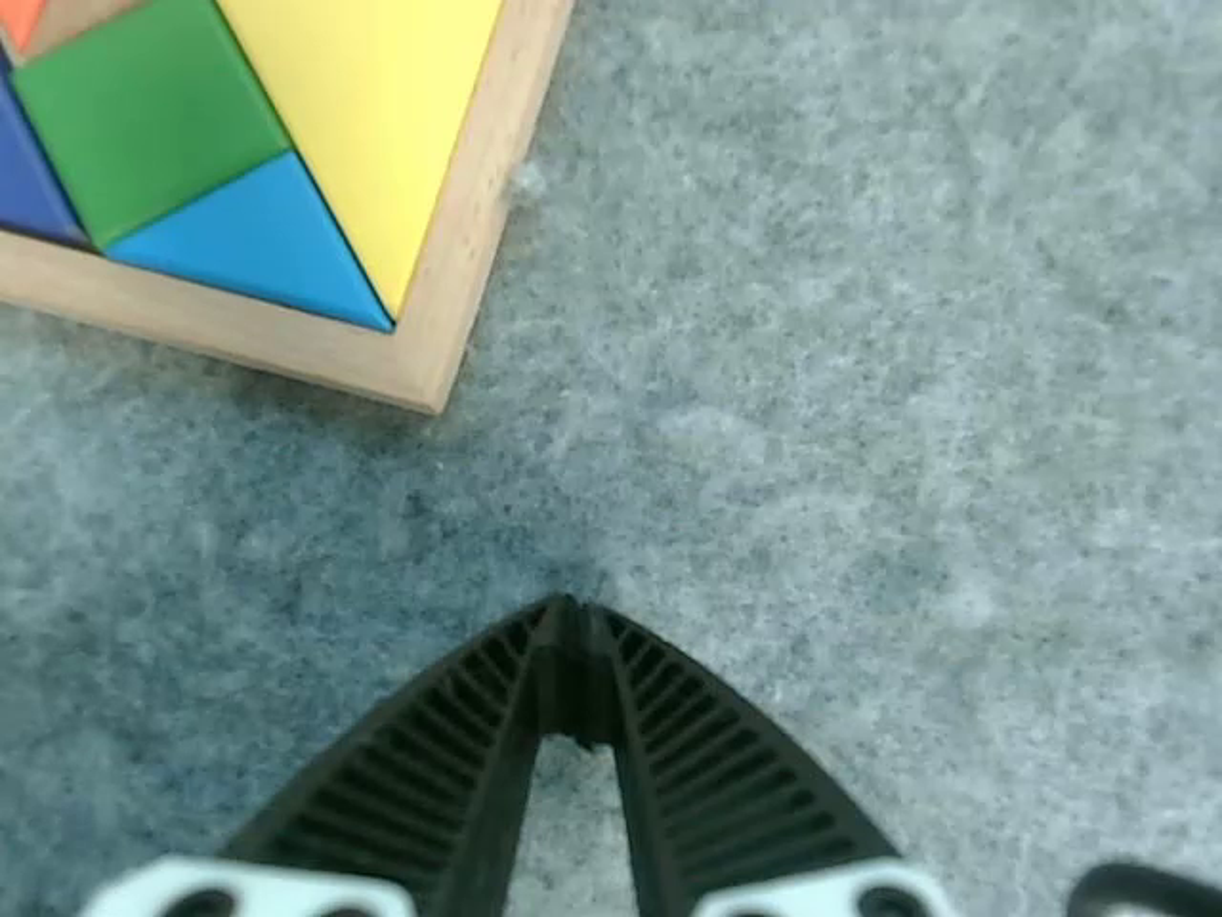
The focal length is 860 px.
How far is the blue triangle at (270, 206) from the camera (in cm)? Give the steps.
Actual span ≈ 2.3 cm
Endpoints: (248, 293), (285, 153)
Span in the image = √((285 − 248)² + (293 − 153)²) = 145 px
Depth = focal length × actual span ÷ span in the image = 860 × 2.3 ÷ 145 = 13.6 cm
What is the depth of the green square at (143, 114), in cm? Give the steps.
Actual span ≈ 3.3 cm
Endpoints: (53, 162), (245, 62)
Span in the image = √((245 − 53)² + (162 − 62)²) = 216 px
Depth = focal length × actual span ÷ span in the image = 860 × 3.3 ÷ 216 = 13.1 cm
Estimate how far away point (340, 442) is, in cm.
13.5
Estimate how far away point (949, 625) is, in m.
0.132
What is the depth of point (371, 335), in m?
0.131
